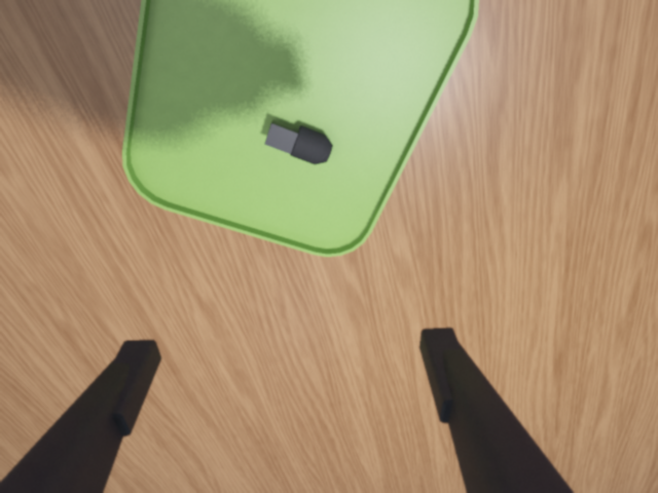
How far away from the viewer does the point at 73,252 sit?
0.30 metres

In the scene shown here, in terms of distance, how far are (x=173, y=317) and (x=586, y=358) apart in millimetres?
360

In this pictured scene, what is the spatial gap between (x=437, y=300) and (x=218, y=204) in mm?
183

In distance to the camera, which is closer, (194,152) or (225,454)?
(194,152)

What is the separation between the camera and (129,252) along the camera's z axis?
0.996 ft

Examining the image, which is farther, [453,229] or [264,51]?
[453,229]

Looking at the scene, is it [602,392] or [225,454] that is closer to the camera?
[602,392]

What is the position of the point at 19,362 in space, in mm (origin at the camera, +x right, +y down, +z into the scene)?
(-266, 99, 362)

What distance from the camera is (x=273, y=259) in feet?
1.02

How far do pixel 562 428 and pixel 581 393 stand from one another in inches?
2.17

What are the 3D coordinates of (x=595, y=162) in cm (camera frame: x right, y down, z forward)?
(17.4, -5.5, 27.5)

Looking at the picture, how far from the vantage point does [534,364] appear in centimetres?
37.8

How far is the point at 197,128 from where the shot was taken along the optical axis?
0.832 feet

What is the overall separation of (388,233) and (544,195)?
0.11m

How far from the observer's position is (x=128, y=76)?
239mm

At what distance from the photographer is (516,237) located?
1.000ft

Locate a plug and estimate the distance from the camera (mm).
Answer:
(299, 142), 241 mm

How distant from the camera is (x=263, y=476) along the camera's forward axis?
46.7cm

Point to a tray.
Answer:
(292, 79)
